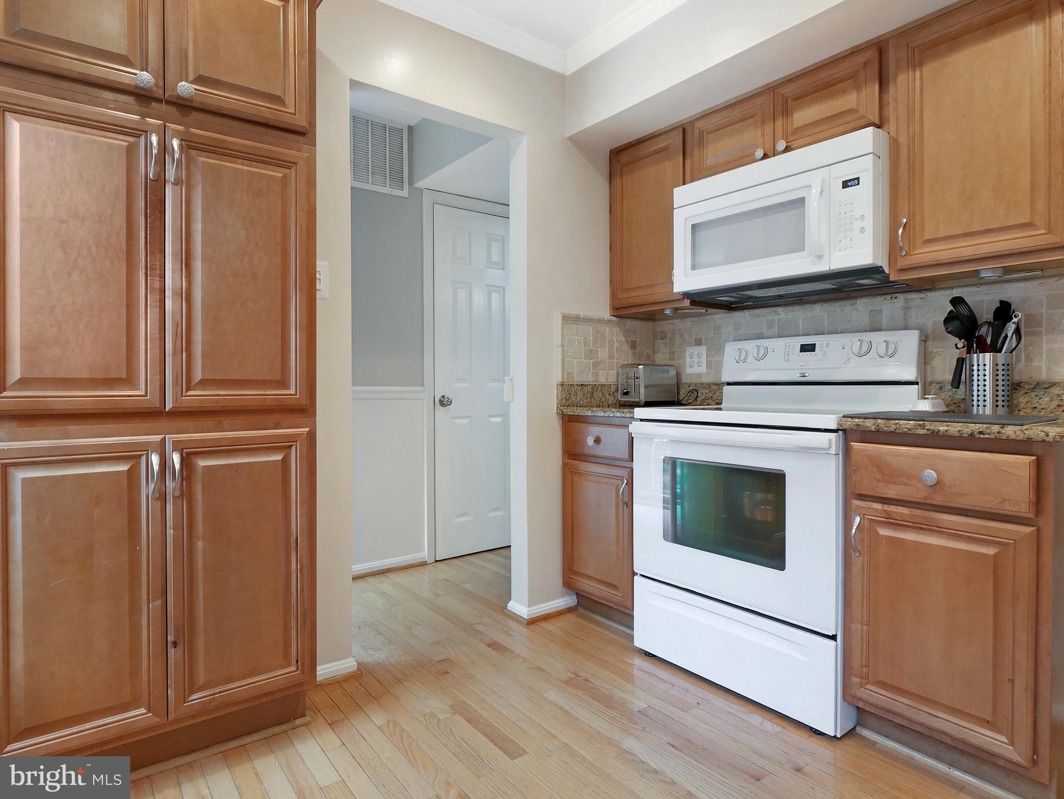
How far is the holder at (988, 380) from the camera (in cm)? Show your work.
Endpoints: (988, 352), (988, 415)
True size: about 18.6 cm
Size in the image = 415 - 352 = 63 px
Focal length: about 550 px
Depth = focal length * true size / size in the image = 550 * 18.6 / 63 = 162.4 cm
